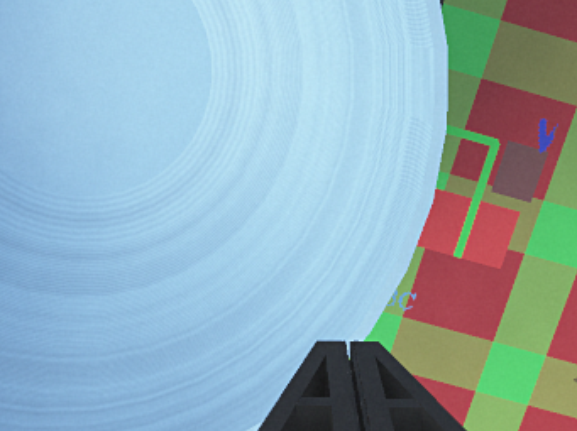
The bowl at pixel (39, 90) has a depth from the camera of 0.271 m.
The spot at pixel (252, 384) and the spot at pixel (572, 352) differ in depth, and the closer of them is the spot at pixel (252, 384).
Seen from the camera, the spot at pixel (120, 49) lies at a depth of 0.268 m.
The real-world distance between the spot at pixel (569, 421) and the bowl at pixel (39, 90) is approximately 0.205 m.
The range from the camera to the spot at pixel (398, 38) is 0.213 m.
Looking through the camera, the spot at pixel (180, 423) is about 0.232 m away.
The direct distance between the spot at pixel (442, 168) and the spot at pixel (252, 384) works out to 0.097 m.
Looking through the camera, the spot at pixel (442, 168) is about 0.281 m away.
